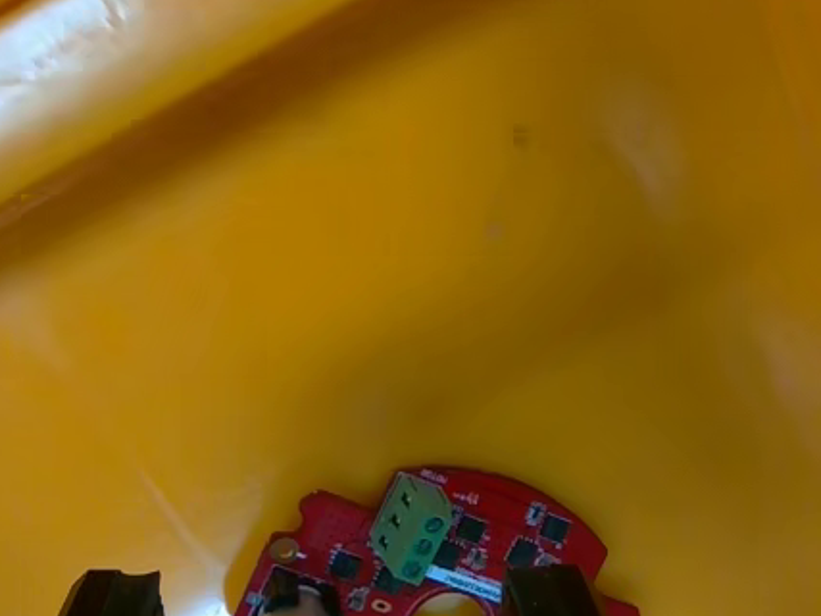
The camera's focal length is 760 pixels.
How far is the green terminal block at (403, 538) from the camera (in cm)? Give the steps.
True span ≈ 1.9 cm
Edges: (389, 569), (431, 484)
Apparent span = √((431 − 389)² + (569 − 484)²) = 95 px
Distance from the camera = focal length × true span / apparent span = 760 × 1.9 / 95 = 15.2 cm
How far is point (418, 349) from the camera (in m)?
0.157
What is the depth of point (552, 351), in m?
0.159
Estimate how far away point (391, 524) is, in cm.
15.6
